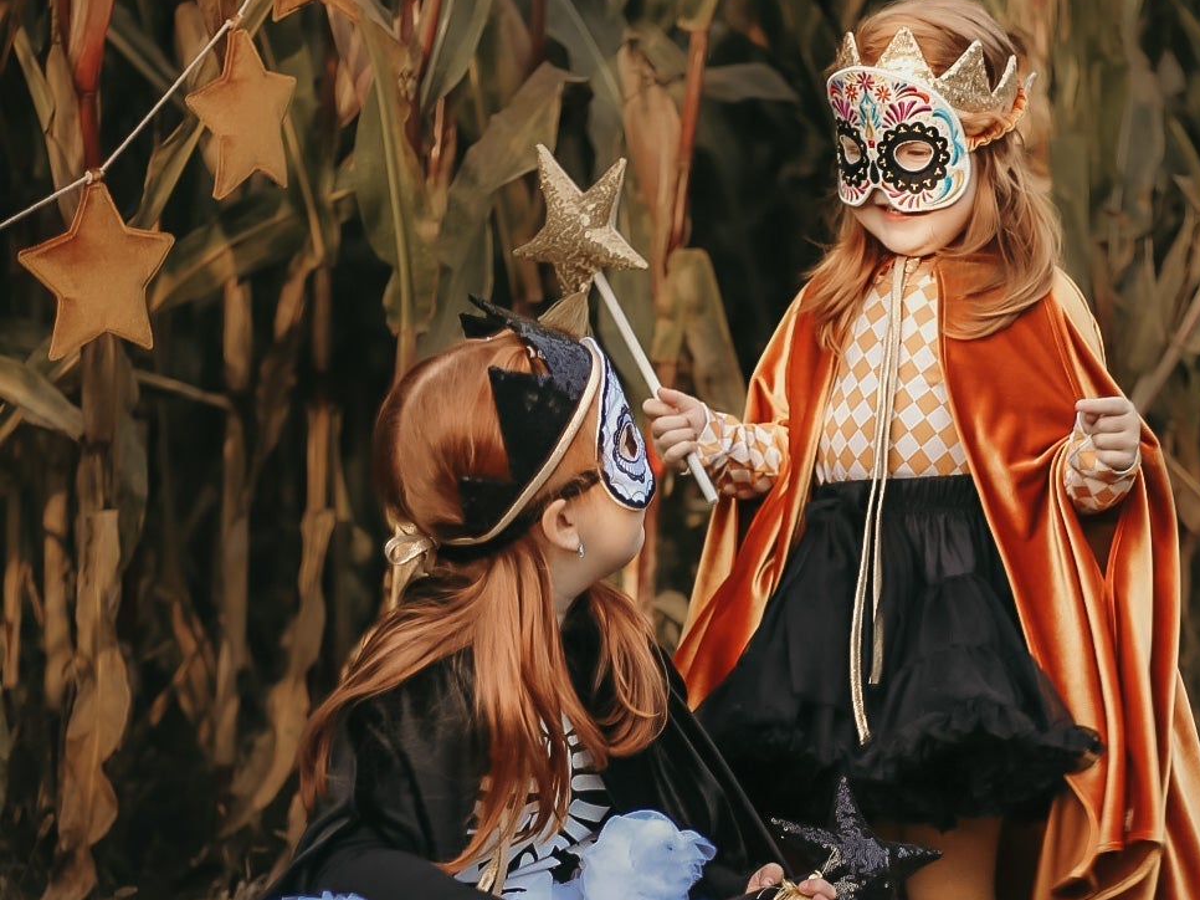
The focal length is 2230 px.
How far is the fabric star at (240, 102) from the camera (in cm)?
265.8
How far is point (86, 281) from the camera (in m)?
2.72
